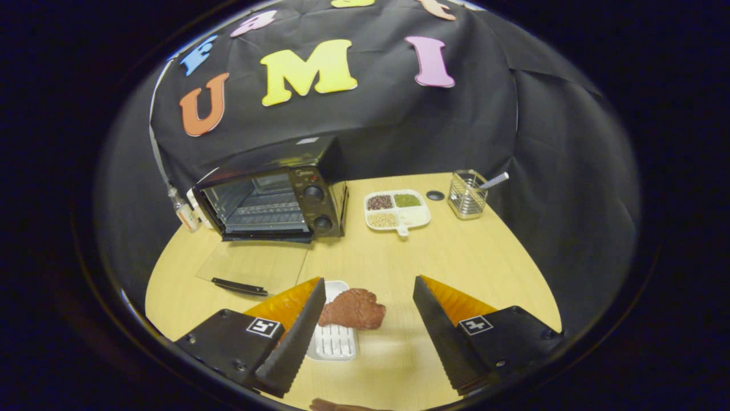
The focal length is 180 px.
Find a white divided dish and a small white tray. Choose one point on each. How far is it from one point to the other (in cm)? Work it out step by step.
White divided dish: pixel (419, 216), depth ≈ 42.9 cm
Small white tray: pixel (333, 341), depth ≈ 18.4 cm
Offset across the image ≈ 25.5 cm
Depth offset = 42.9 - 18.4 = 24.5 cm
Straight-line distance = sqrt(offset across the image^2 + depth offset^2) = sqrt(25.5^2 + 24.5^2) = 35.4 cm
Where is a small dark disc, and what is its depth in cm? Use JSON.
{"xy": [435, 195], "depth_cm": 50.7}
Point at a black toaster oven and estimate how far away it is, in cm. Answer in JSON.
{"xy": [274, 197], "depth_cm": 49.7}
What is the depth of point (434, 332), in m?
0.083
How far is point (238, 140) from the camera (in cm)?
55.6
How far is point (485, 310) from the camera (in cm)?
7.6
